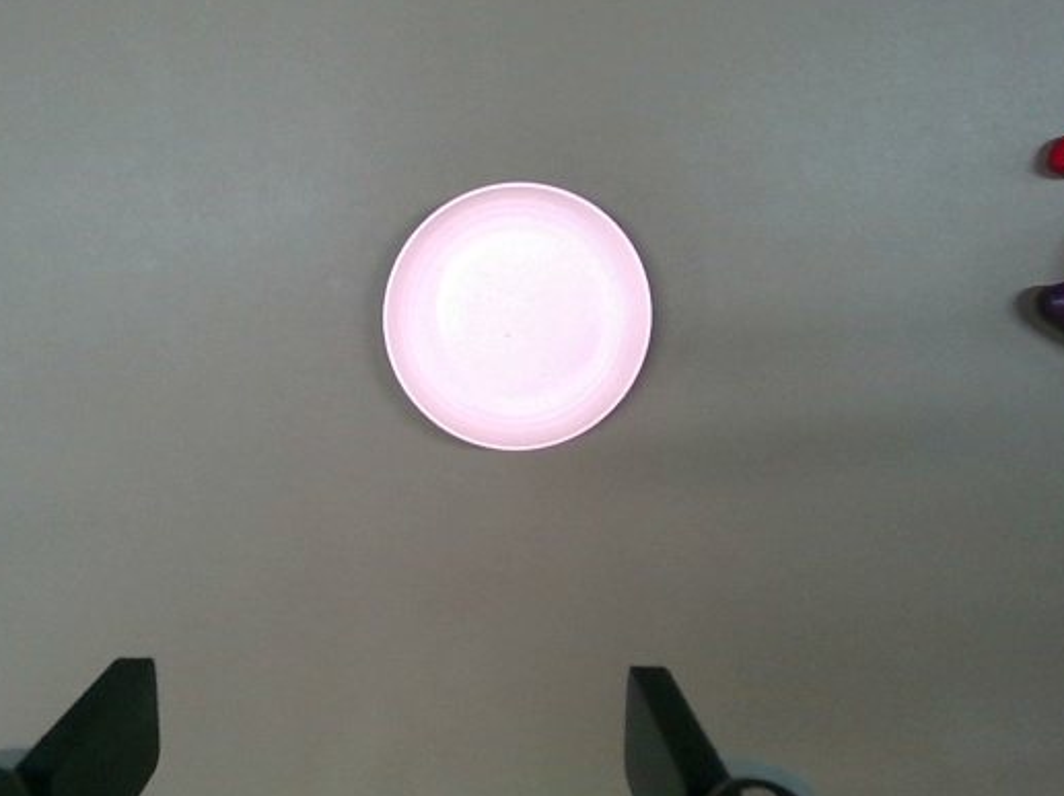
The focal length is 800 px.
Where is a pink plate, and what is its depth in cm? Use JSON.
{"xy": [515, 321], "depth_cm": 60.6}
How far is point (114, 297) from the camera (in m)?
0.623
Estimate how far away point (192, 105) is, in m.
0.595
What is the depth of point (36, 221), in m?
0.614
